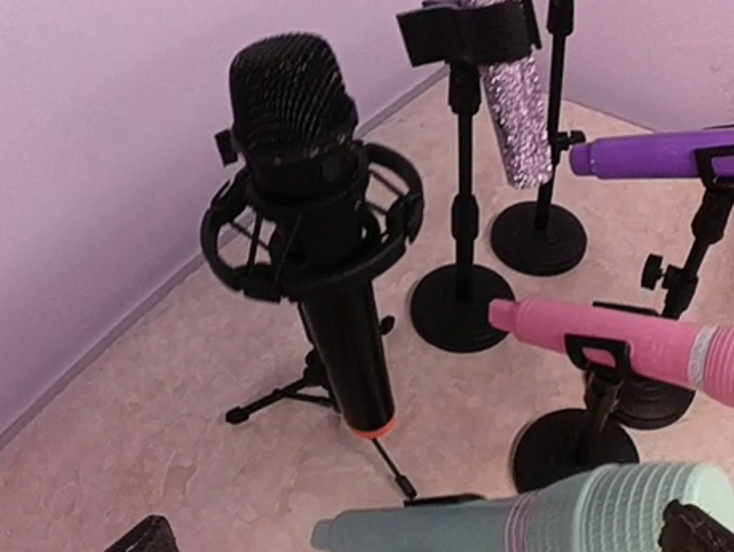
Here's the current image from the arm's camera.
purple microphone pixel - (645, 156)
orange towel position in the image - no orange towel in this image
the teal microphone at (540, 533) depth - 16 cm
